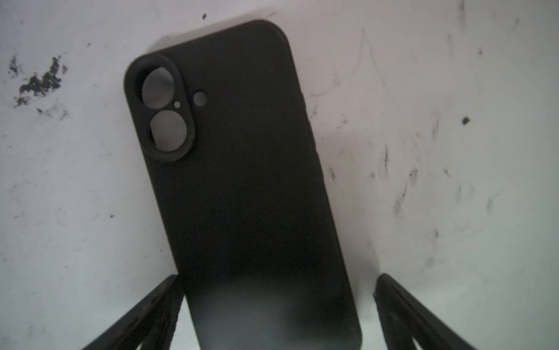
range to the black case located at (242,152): 3.4 inches
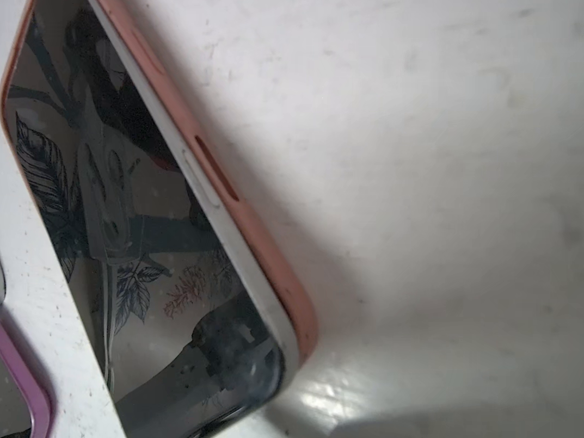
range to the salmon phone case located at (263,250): 3.5 inches
